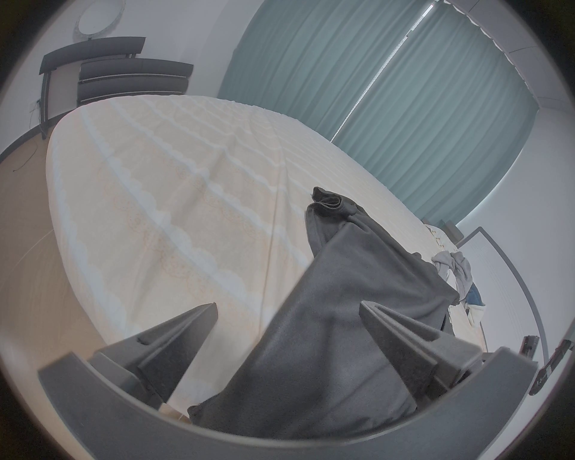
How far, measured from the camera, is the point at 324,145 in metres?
0.811

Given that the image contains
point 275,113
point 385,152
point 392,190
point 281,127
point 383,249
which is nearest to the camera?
point 383,249

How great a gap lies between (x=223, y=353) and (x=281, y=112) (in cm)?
191.9

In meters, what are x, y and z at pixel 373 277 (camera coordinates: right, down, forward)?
(0.117, 0.065, 0.189)

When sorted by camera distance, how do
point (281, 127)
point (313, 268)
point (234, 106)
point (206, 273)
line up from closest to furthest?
1. point (206, 273)
2. point (313, 268)
3. point (234, 106)
4. point (281, 127)

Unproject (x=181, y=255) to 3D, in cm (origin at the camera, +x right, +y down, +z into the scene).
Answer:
(-8.3, 2.0, 10.7)

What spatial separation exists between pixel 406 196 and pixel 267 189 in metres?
1.746

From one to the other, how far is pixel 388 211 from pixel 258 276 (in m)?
0.613

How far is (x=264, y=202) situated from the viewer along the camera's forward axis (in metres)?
0.196

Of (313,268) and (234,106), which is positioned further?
(234,106)

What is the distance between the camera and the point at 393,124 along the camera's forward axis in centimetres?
109.2

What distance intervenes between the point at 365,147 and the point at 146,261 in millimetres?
1720

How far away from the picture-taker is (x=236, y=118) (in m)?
0.389

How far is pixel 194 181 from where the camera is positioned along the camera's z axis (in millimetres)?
159

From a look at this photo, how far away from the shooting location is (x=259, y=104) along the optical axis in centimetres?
146.3

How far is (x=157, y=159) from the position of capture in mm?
151

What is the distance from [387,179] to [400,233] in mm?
1249

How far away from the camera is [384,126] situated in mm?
1140

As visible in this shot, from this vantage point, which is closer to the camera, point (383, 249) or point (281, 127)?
point (383, 249)

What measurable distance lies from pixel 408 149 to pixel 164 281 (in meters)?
1.821

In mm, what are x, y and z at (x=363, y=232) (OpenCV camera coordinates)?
(123, 4, 236)

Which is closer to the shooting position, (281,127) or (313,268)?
(313,268)

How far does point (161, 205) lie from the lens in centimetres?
12.1
